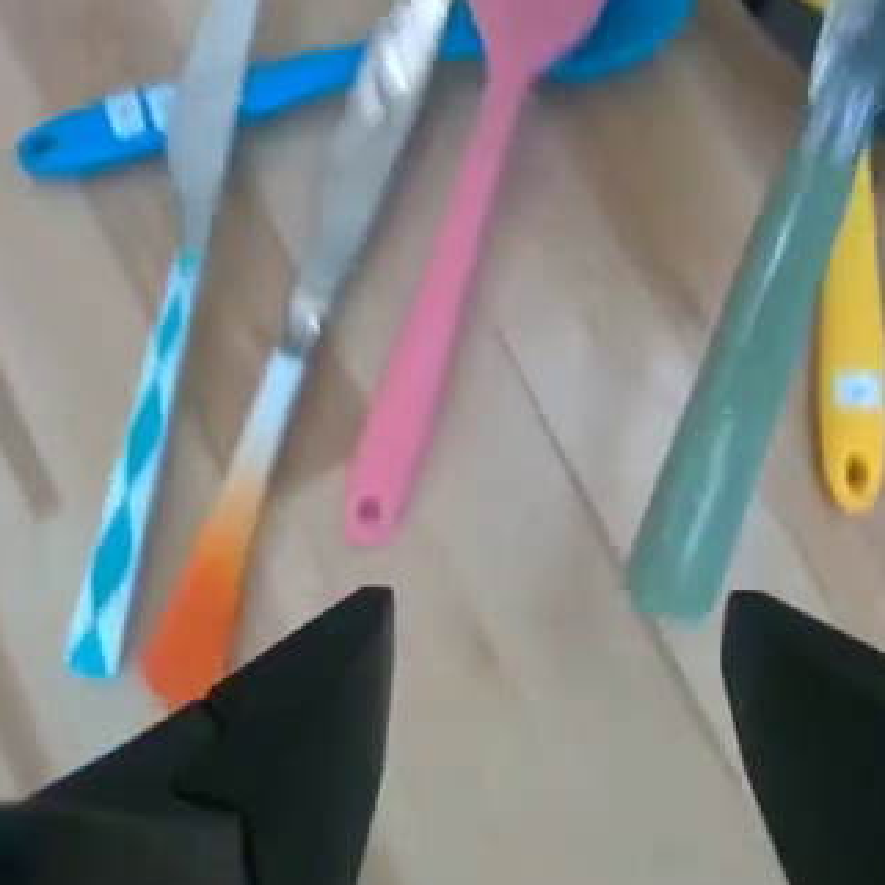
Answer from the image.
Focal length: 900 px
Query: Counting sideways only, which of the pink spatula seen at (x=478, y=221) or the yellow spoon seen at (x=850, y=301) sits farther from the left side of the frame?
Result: The yellow spoon.
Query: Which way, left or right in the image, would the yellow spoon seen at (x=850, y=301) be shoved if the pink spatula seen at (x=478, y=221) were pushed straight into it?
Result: Right.
